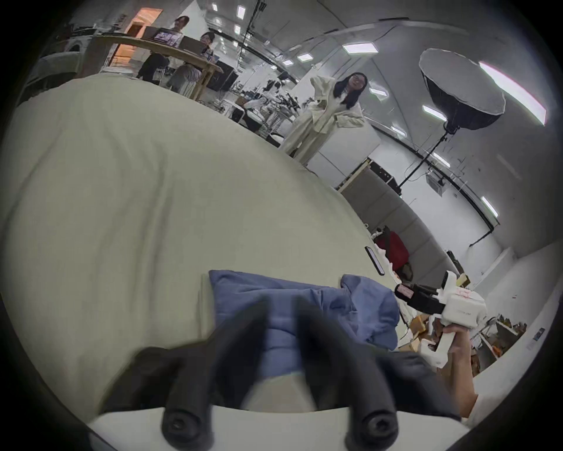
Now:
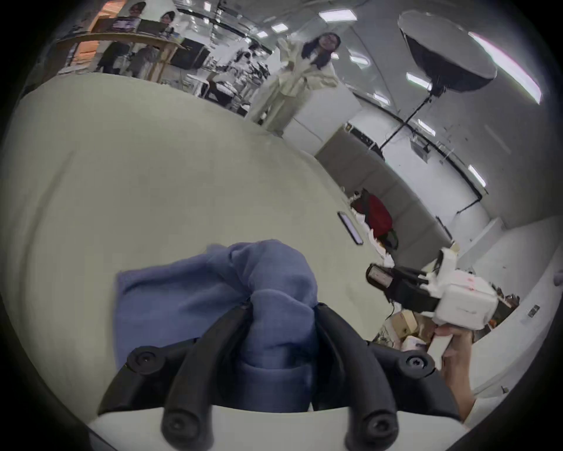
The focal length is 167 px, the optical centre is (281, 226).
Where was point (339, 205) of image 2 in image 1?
[366, 240]
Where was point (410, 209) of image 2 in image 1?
[425, 245]
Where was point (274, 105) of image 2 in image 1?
[306, 140]
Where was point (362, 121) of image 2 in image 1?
[380, 155]
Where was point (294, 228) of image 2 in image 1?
[341, 259]
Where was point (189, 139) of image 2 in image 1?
[262, 177]
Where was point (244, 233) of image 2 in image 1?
[317, 260]
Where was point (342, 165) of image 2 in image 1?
[366, 203]
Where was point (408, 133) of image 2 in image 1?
[425, 169]
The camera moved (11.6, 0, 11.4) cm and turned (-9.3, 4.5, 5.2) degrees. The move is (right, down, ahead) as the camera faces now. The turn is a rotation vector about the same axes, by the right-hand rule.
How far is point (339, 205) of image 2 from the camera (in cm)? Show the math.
Match in image 1: (366, 240)
Lens distortion: too large to triangulate
Estimated depth ≈ 76.1 cm
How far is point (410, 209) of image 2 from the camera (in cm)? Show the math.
Match in image 1: (425, 245)
Lens distortion: too large to triangulate
Estimated depth ≈ 74.0 cm
